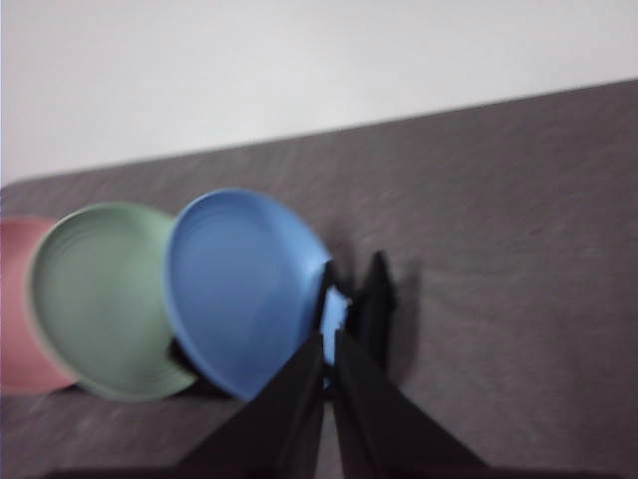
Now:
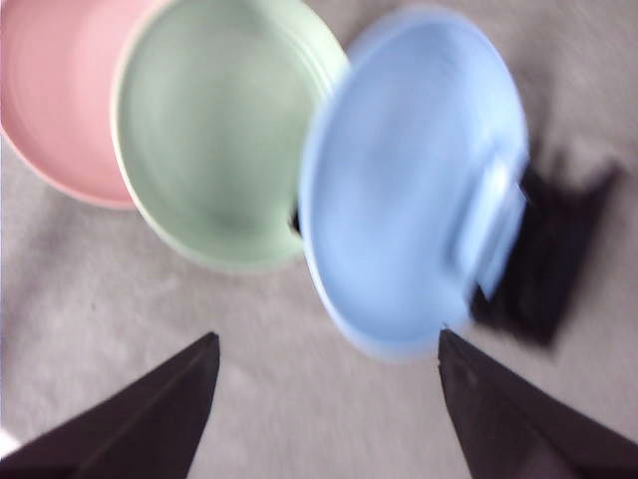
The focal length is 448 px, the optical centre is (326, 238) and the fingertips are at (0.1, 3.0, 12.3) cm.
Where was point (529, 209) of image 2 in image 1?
[350, 306]
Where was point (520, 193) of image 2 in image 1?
[339, 294]
